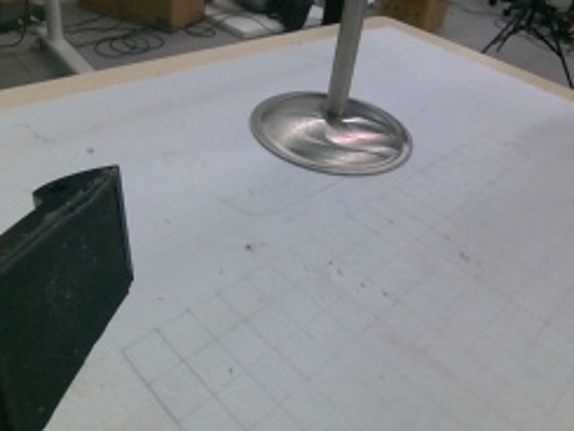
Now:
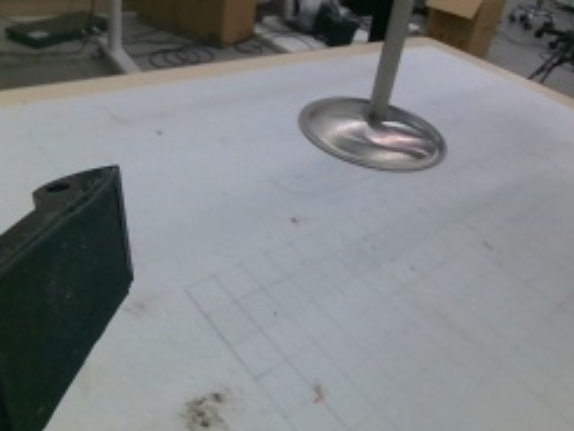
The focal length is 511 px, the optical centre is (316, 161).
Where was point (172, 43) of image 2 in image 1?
[118, 29]
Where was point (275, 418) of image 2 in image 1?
out of view
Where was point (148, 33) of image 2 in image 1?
[92, 21]
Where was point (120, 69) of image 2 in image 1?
[63, 61]
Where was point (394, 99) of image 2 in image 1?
[353, 92]
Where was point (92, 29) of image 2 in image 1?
[30, 18]
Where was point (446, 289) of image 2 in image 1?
[423, 316]
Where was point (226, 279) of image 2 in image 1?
[171, 333]
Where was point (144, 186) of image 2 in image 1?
hidden
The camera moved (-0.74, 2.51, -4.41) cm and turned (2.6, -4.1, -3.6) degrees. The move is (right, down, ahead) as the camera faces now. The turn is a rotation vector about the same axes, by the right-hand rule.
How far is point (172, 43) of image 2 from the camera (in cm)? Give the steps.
Match in image 1: (118, 29)
Lens distortion: small
Corrected for the turn = (118, 29) rotated by (-2.6, 4.1, 3.6) degrees = (168, 46)
Parallax in x = 168 - 172 = -4 px, too small to triangulate
Depth by eye ~ 238.7 cm
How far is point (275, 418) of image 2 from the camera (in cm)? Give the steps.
Match in image 1: out of view, so can't triangulate
Depth by eye ~ 23.6 cm
